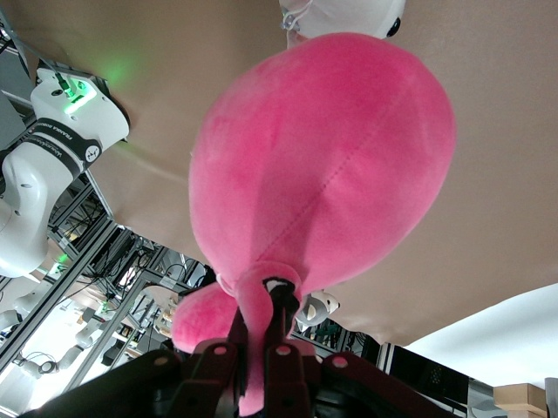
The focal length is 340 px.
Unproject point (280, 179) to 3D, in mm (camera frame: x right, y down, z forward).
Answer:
(-1, -14, 148)

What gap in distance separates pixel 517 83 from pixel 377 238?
0.379m

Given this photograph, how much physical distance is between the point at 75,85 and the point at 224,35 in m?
0.418

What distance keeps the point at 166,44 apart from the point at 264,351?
1.909 feet

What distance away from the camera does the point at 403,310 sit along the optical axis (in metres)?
1.014

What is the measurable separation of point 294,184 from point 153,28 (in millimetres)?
541

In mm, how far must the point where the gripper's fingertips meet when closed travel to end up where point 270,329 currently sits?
34

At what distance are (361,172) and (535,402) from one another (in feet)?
4.451

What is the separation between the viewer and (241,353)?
12.6 centimetres

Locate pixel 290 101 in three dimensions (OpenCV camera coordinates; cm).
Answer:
(0.4, -5.0, 15.2)

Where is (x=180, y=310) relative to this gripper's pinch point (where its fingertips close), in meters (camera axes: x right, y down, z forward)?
(-0.045, -0.009, 0.021)

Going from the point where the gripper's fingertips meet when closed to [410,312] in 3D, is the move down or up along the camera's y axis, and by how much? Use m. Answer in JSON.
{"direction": "down", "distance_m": 0.236}

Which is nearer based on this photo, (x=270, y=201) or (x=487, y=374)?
(x=270, y=201)

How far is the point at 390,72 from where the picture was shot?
15.8cm

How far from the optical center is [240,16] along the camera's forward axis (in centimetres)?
47.4

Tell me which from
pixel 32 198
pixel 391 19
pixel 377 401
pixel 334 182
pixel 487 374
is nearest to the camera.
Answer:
pixel 377 401

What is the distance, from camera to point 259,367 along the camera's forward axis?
0.124m

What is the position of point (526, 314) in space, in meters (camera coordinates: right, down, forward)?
(0.568, 0.237, 0.778)

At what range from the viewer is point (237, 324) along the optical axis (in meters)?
0.141

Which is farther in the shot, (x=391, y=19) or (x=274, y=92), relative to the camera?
(x=391, y=19)

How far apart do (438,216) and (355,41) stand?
1.785 feet

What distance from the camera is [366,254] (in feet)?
0.520

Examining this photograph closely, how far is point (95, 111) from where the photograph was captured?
0.724 meters

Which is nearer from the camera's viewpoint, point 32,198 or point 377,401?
point 377,401

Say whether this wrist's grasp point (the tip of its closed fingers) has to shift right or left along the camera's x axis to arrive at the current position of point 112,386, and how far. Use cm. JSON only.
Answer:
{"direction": "left", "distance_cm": 3.8}

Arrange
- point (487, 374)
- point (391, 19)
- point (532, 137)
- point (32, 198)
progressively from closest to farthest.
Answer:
point (391, 19) < point (532, 137) < point (32, 198) < point (487, 374)

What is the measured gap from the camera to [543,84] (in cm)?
39.0
